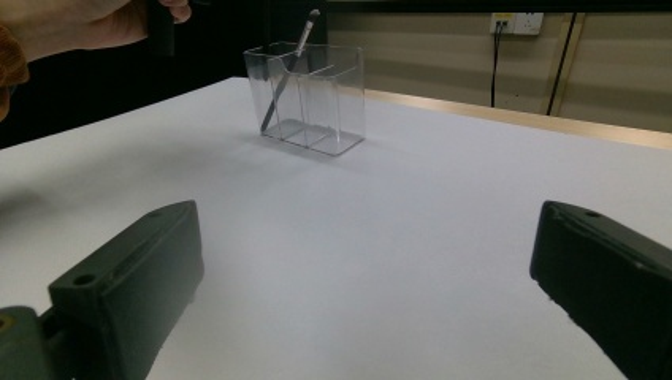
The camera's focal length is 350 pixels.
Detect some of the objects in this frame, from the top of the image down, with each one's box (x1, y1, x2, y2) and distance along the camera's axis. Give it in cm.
white power outlet: [514, 13, 544, 35]; 122.7 cm
white power outlet: [490, 13, 517, 33]; 124.6 cm
clear plastic organizer: [244, 43, 365, 155]; 34.4 cm

